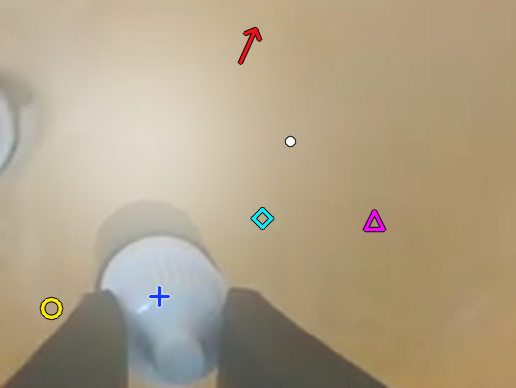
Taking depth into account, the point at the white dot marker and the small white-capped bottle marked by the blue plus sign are 6.3 centimetres apart.
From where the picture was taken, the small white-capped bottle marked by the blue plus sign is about 10.1 centimetres away.
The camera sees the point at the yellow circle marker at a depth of 15.2 centimetres.
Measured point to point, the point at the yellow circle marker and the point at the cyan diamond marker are 4.4 centimetres apart.
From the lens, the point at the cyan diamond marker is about 15.9 centimetres away.
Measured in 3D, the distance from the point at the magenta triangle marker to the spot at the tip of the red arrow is 4.2 centimetres.
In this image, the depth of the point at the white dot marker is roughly 15.7 centimetres.
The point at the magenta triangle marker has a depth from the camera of 16.2 centimetres.
